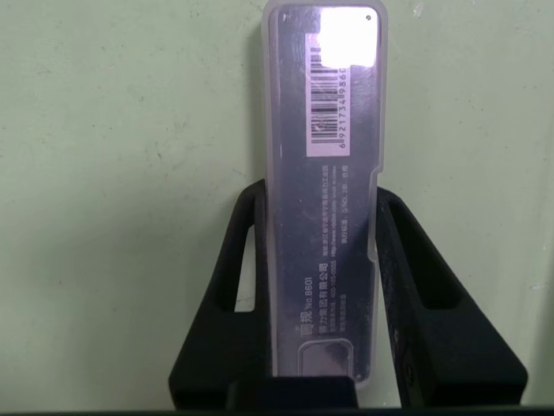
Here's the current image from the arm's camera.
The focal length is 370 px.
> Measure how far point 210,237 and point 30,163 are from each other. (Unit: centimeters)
6.4
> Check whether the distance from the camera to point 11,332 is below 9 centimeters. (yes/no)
No.
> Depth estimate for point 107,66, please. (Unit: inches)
4.7
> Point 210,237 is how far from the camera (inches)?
5.2
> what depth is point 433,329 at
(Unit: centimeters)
8.6
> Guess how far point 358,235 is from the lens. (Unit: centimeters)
13.4
